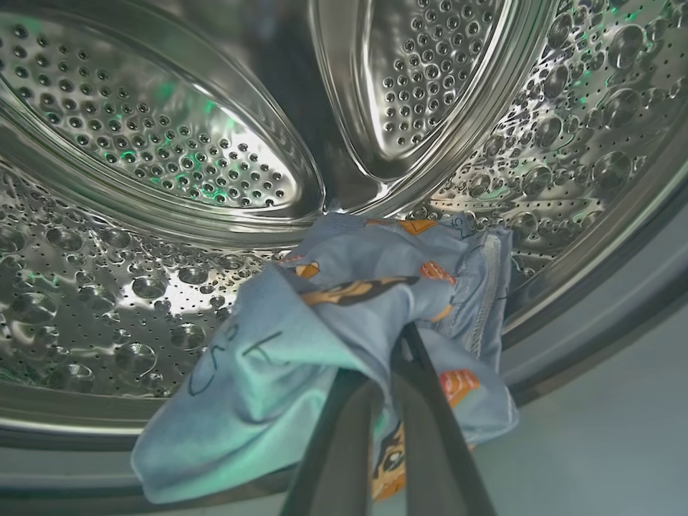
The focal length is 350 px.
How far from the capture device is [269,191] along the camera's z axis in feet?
1.243

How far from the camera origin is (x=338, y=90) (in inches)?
12.48

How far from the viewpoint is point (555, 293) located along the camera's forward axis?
13.7 centimetres

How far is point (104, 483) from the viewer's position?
0.132 m

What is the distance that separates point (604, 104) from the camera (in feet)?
0.698

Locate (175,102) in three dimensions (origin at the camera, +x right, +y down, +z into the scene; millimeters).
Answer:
(-145, -135, 321)

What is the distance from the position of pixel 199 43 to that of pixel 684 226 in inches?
12.78

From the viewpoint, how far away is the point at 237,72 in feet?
0.981

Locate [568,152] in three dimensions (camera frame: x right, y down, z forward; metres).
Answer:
(0.157, -0.075, 0.232)

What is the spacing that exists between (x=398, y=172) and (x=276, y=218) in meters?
0.142

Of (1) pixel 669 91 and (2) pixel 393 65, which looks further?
(2) pixel 393 65

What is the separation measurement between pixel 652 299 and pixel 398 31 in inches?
11.37

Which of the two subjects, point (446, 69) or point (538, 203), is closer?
point (538, 203)

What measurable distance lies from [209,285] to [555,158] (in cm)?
31.2

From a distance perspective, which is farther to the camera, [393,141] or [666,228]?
[393,141]

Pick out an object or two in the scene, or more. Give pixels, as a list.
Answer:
- steel drum (135, 143)
- clothes (350, 286)

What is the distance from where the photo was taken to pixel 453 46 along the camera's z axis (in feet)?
1.024

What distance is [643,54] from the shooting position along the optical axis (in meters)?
0.189
